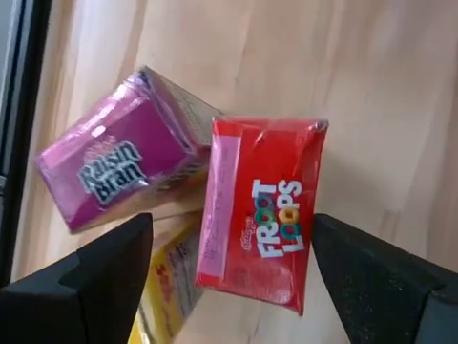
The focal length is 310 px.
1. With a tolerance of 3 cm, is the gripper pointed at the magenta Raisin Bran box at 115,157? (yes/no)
no
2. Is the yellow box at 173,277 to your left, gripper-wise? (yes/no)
yes
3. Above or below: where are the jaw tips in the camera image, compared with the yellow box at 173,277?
In the camera image, the jaw tips are above the yellow box at 173,277.
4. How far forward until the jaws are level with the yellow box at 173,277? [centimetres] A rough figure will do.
Looks like 3 cm.
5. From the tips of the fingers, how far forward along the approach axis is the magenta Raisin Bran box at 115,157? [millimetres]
Roughly 30 mm ahead of the tips.
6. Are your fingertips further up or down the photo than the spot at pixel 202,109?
In the photo, the fingertips appear further down.
